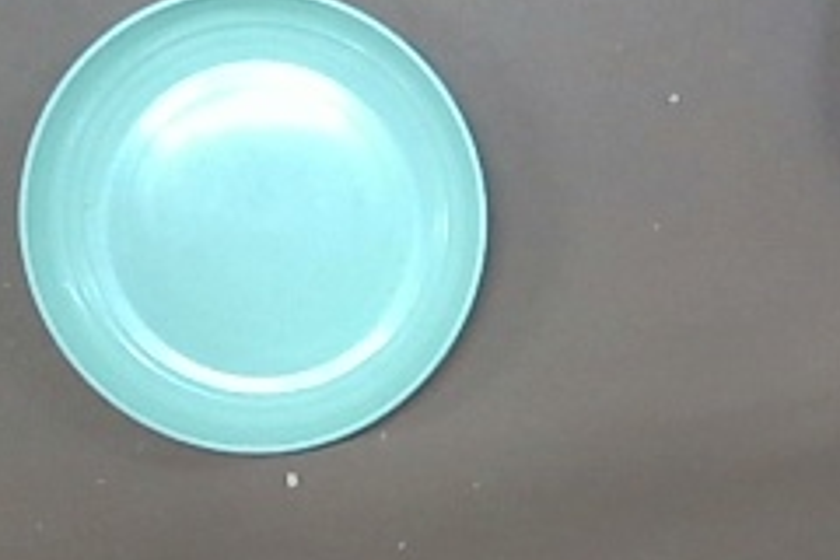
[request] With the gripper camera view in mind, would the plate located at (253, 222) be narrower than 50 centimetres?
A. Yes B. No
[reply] A
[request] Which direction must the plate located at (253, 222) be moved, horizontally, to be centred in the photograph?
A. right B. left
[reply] A
